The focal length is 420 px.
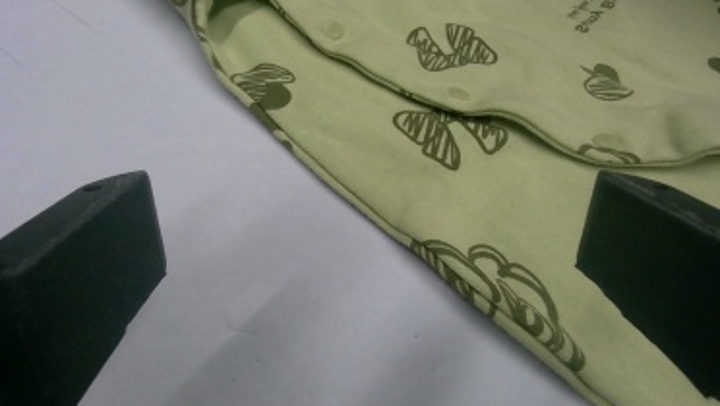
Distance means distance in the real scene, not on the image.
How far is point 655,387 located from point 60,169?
192 mm

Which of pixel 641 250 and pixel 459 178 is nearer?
pixel 641 250

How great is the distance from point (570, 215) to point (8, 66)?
0.215 meters

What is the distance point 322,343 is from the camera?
116 millimetres

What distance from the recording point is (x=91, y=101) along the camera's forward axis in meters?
0.153

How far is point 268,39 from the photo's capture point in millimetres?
176

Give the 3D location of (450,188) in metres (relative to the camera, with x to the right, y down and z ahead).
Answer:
(0.031, -0.005, 0.147)

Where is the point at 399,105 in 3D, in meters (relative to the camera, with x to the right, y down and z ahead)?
(0.015, -0.038, 0.165)

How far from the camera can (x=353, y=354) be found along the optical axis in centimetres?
11.6

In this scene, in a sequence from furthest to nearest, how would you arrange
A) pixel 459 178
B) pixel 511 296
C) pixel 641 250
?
pixel 459 178 > pixel 511 296 > pixel 641 250

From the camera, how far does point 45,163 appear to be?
0.136m

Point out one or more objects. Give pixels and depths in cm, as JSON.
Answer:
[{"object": "romper", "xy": [519, 76], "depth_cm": 18.7}]

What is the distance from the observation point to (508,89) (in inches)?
7.04

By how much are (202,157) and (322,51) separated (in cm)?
6.9

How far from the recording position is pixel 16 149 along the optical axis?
0.137 meters

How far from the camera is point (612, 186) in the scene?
7.9 centimetres

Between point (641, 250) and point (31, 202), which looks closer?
point (641, 250)

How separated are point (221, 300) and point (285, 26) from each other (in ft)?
0.400
